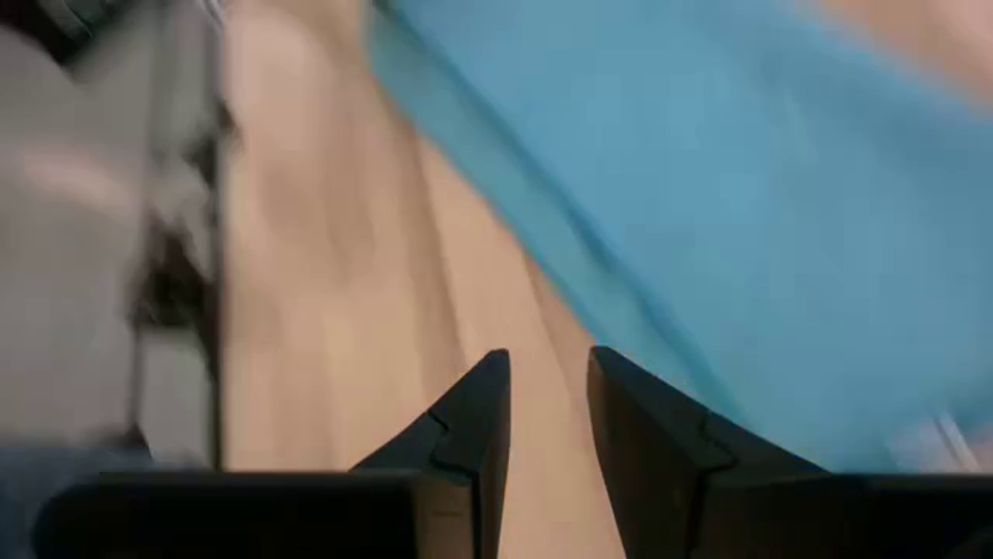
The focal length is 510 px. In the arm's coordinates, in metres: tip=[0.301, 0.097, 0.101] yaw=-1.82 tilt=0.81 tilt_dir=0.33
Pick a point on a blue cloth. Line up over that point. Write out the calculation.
Blue cloth: at (733, 173)
Going straight down, the gripper lands at: (665, 400)
Offset right in the image ≈ 0.037 m
Offset up in the image ≈ 0.094 m
Image right, in the arm's axes = (cos(yaw), sin(yaw)) = (cos(-1.82), sin(-1.82)) = (-0.247, -0.969)
Image up, in the arm's axes = (-sin(yaw), cos(yaw)) = (0.969, -0.247)
Move = offset right × image right + offset up × image up = 0.037 × (-0.247, -0.969) + 0.094 × (0.969, -0.247) = (0.082, -0.059) m
Goal = tip + move = (0.301, 0.097) + (0.082, -0.059) = (0.383, 0.038) m
Length of the move = √(0.082² + (-0.059)²) = 0.101 m
Lined up before moving (within 0.02 m)? 0.101 ≥ 0.02, so no
